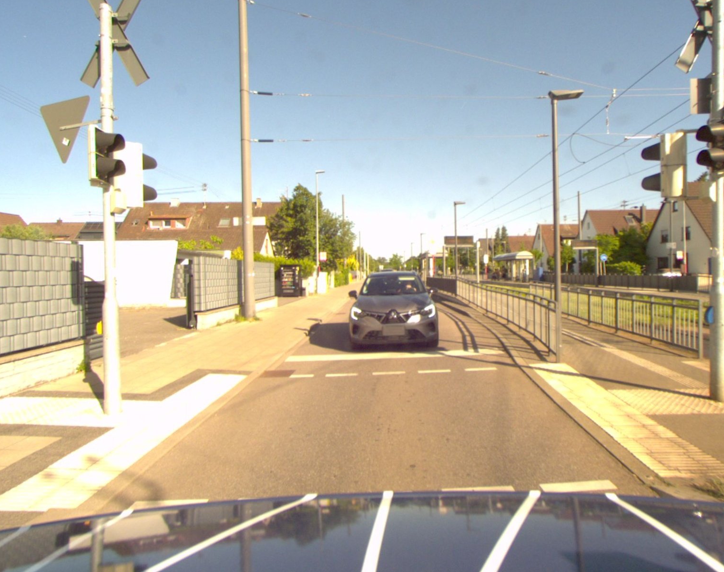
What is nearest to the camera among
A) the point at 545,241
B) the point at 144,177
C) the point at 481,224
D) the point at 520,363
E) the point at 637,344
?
the point at 144,177

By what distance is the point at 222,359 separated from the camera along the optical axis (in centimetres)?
865

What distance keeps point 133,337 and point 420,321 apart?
751 cm

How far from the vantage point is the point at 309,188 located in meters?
41.9

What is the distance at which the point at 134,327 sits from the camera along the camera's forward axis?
43.4 ft

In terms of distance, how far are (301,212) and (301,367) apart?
3485cm

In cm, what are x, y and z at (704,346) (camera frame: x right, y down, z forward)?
(688, 121, 831)

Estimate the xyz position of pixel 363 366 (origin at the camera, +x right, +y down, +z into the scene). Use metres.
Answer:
(0.06, 1.45, 7.94)

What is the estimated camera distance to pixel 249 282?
44.8 ft

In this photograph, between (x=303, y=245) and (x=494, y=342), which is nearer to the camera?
(x=494, y=342)

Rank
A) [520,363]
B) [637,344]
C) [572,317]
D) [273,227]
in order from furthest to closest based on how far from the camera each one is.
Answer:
[273,227] > [572,317] > [637,344] > [520,363]

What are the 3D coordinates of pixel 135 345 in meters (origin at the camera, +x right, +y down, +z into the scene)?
(-4.96, 1.31, 9.96)

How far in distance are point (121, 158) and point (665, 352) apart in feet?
30.2

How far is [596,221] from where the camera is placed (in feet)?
186

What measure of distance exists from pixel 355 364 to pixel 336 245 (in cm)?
3121

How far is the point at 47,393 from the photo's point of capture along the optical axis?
244 inches

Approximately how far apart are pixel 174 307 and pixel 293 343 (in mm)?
10479

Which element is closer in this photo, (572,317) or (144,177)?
(144,177)

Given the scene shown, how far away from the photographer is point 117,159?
15.5ft

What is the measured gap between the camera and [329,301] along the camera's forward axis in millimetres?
25381

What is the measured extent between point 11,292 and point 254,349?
4.74 meters

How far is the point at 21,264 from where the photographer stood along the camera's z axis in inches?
229

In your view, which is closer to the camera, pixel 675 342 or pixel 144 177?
pixel 144 177
